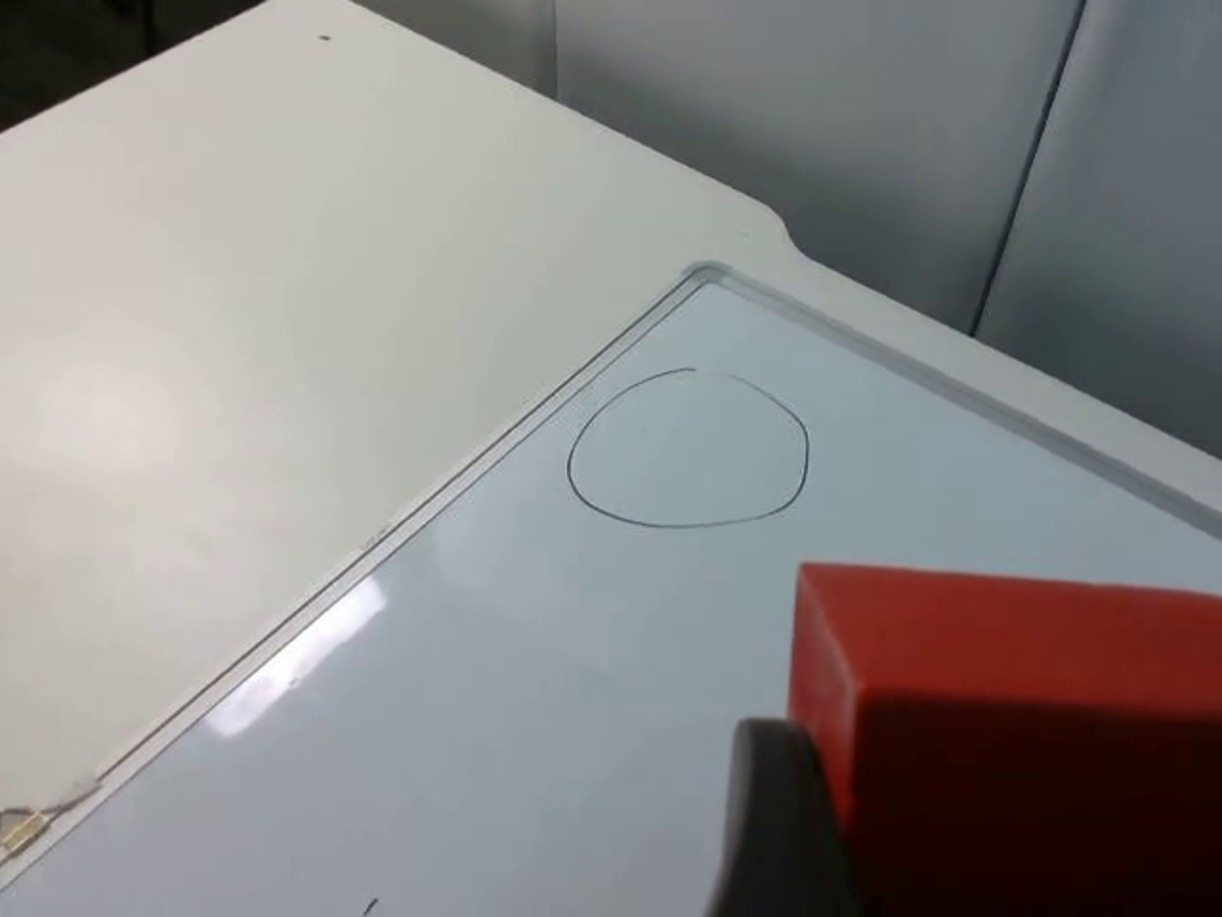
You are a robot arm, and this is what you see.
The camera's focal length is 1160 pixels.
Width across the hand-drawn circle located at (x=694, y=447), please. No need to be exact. 13 cm.
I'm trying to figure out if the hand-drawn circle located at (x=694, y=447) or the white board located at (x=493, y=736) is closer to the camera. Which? The white board.
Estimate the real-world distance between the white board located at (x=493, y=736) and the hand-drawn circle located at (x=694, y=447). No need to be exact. 21 cm.
